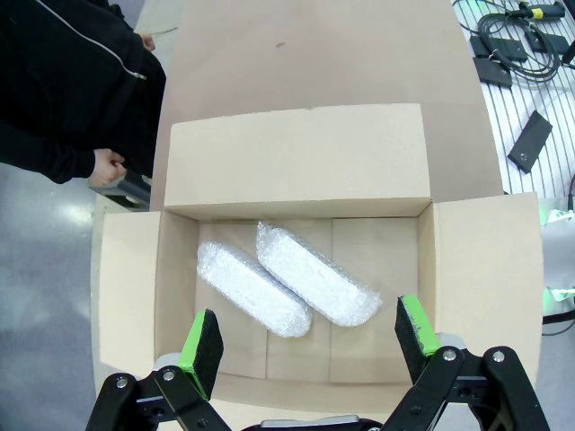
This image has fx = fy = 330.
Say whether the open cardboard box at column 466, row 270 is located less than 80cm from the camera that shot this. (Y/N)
Y.

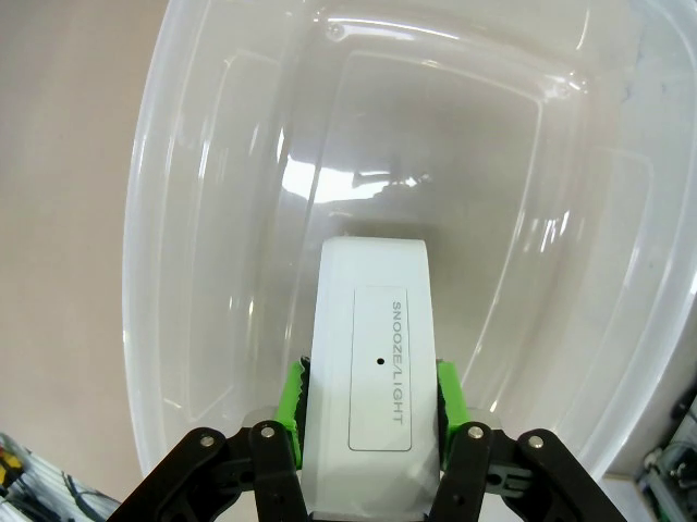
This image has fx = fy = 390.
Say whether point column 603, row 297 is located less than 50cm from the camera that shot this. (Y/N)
Y.

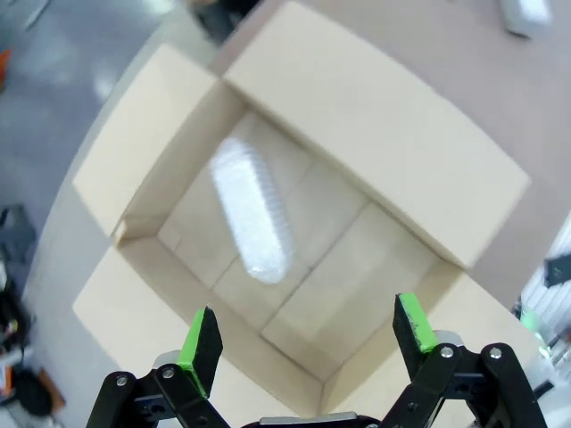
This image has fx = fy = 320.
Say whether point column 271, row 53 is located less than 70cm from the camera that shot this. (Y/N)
Y.

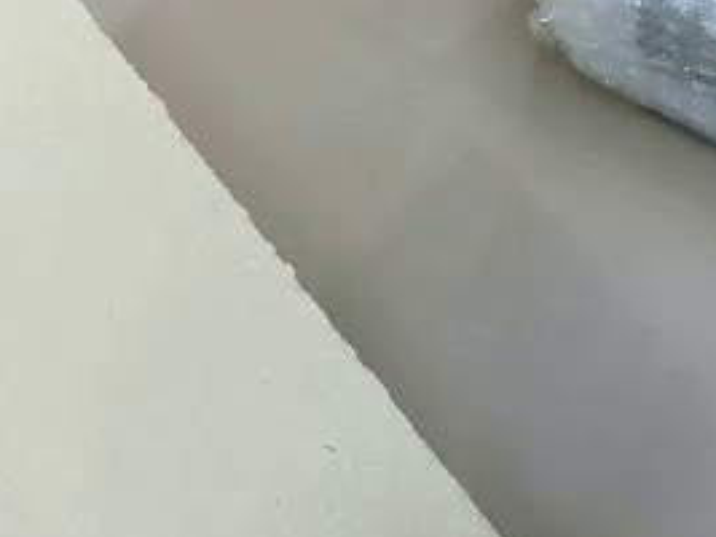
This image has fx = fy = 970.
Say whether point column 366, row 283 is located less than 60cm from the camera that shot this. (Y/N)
Y.

